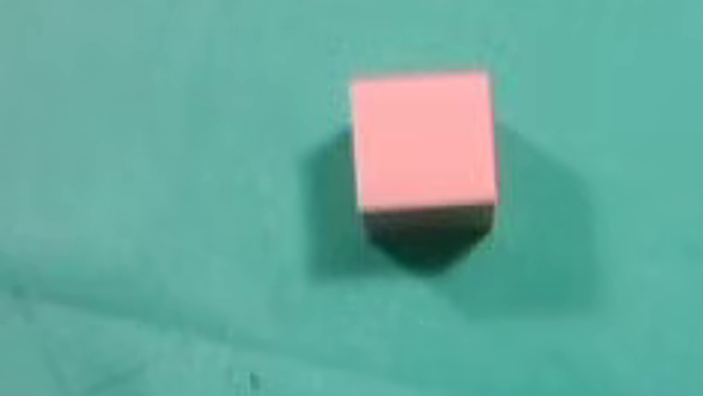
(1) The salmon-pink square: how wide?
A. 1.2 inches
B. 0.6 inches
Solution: A. 1.2 inches
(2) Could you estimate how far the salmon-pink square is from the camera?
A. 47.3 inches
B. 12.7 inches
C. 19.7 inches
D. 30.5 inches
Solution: B. 12.7 inches
